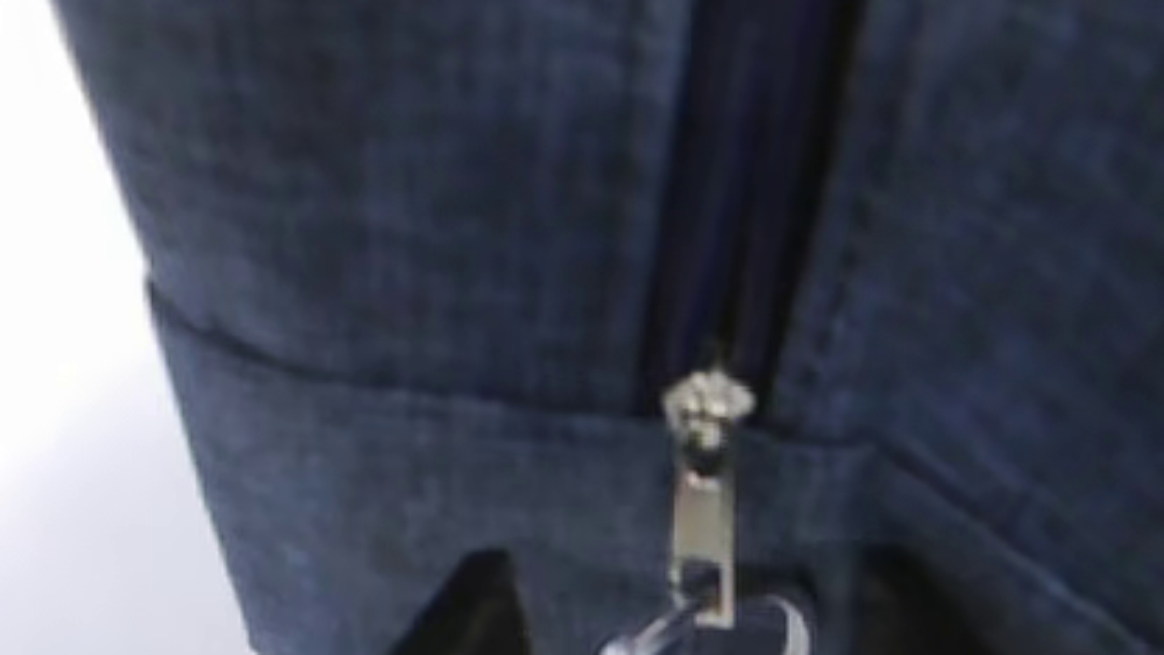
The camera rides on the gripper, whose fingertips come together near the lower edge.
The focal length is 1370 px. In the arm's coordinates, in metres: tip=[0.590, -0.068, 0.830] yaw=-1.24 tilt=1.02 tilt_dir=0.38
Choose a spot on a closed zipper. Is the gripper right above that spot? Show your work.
Closed zipper: at (754, 46)
Spot straight below the gripper: (676, 643)
Offset right in the picture ≈ 0.007 m
Offset up in the picture ≈ 0.014 m
Picture right, in the arm's axes = (cos(yaw), sin(yaw)) = (cos(-1.24), sin(-1.24)) = (0.325, -0.946)
Picture up, in the arm's axes = (-sin(yaw), cos(yaw)) = (0.946, 0.325)
Move = offset right × picture right + offset up × picture up = 0.007 × (0.325, -0.946) + 0.014 × (0.946, 0.325) = (0.016, -0.002) m
New position = tip + move = (0.590, -0.068) + (0.016, -0.002) = (0.606, -0.070) m
Length of the move = √(0.016² + (-0.002)²) = 0.016 m
Lined up (within 0.02 m)? 0.016 < 0.02, so yes
